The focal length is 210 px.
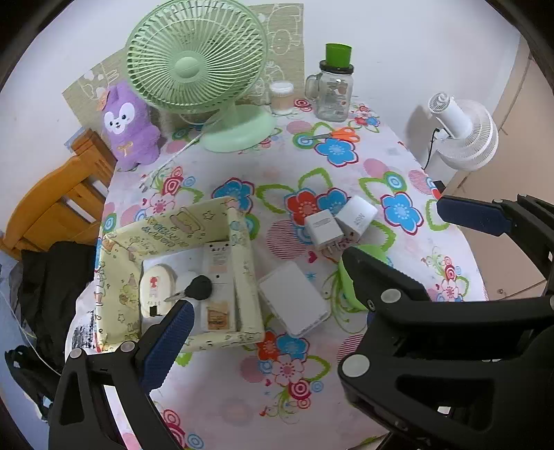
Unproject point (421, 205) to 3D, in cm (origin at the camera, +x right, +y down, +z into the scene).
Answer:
(25.8, -6.6, 31.9)

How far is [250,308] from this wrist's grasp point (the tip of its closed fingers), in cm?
6.0

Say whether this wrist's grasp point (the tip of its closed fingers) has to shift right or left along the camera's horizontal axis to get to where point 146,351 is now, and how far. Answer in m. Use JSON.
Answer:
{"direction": "left", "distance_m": 0.054}

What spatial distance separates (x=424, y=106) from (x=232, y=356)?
96.5 cm

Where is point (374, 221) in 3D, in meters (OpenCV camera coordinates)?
(0.150, -0.032, 0.311)

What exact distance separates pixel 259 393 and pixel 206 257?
193mm

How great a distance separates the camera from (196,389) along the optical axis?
0.223 meters

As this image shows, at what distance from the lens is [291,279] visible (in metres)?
0.253

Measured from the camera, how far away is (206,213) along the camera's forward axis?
0.773ft

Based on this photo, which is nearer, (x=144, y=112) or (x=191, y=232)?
(x=191, y=232)

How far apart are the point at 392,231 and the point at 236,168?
294 mm

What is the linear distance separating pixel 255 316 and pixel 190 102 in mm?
310

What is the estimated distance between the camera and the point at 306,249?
0.982ft

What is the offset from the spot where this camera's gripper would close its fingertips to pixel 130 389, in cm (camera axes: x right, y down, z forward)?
(-5.2, 1.7, -8.4)

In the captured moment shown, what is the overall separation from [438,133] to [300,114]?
0.481 meters

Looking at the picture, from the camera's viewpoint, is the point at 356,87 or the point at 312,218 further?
the point at 356,87

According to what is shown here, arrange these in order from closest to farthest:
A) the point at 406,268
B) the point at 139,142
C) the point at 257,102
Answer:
the point at 406,268 < the point at 139,142 < the point at 257,102

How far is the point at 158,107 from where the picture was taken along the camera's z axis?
0.866 ft

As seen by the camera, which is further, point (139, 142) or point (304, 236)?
point (139, 142)

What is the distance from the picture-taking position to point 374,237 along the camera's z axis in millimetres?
299

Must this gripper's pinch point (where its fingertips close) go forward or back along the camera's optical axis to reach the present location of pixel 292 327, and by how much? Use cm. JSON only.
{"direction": "forward", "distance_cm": 9.8}

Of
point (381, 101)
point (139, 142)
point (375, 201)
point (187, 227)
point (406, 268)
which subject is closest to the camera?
point (187, 227)

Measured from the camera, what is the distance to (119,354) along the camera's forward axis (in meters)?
0.061

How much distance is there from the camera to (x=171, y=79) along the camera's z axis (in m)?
0.200

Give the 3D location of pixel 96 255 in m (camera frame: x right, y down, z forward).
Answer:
(-0.380, 0.028, 0.322)

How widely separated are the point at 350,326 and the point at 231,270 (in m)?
0.171

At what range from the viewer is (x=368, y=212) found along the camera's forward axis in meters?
0.289
